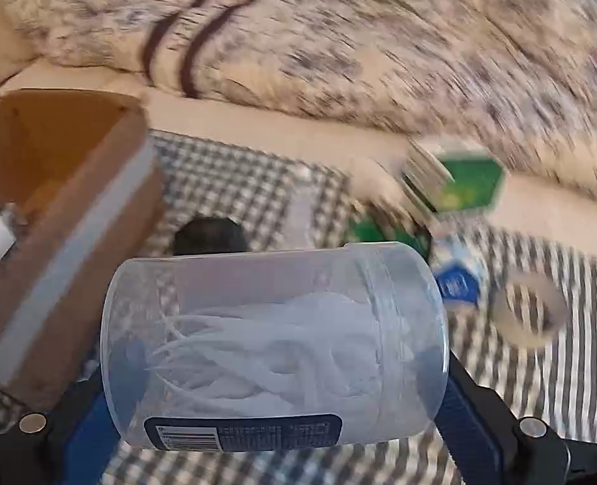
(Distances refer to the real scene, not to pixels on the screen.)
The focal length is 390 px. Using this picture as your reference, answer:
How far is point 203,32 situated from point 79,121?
0.33 metres

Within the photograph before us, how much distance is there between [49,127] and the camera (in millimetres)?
373

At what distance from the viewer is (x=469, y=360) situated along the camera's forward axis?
31.9 cm

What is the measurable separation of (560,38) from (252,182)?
580 millimetres

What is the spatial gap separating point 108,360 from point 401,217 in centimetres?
37.7

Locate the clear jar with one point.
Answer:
(271, 345)

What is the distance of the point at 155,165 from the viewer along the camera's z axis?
368 mm

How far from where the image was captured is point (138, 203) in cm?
34.8

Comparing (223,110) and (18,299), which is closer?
(18,299)

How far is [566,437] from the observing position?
0.862 feet

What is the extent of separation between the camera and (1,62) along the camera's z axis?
25.29 inches

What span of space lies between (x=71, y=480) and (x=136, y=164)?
31.5 centimetres

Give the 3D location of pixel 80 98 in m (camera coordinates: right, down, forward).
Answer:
(-0.219, -0.145, 0.330)

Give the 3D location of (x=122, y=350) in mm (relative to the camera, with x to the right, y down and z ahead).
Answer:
(-42, 26, 85)

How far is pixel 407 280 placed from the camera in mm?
96

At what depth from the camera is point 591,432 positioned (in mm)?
263

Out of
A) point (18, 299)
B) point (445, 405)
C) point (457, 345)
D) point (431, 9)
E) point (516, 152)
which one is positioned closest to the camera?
point (445, 405)

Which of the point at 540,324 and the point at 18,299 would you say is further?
the point at 540,324
